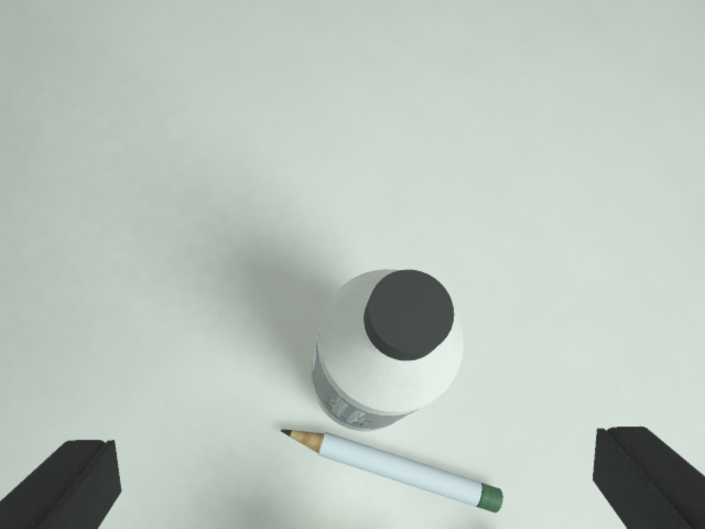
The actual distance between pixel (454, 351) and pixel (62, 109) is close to 287 millimetres.
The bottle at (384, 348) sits 189 millimetres from the camera.
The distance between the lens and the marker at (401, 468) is 275 millimetres.
